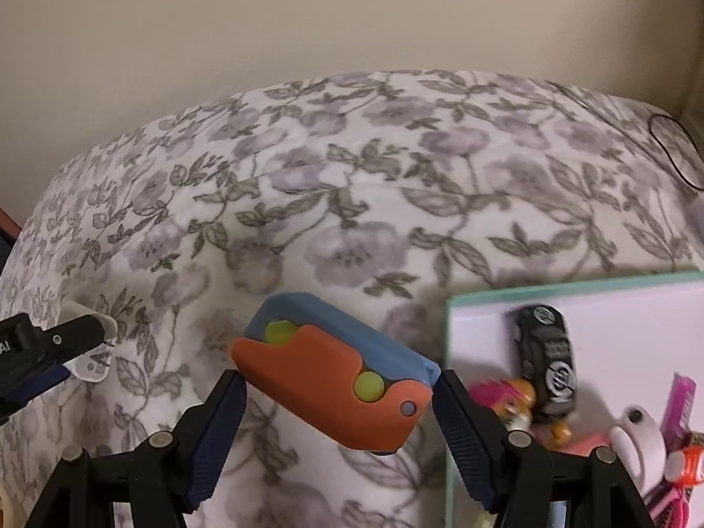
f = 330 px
* **the orange-and-blue toy at pixel column 348, row 379 grasp width:** 4.0 centimeters
* **distance from the black toy car at pixel column 544, row 353 to the orange-and-blue toy at pixel column 348, row 379:** 12.2 centimeters
* **nearer item, the orange-and-blue toy at pixel column 348, row 379 vs the black toy car at pixel column 544, row 353:** The orange-and-blue toy
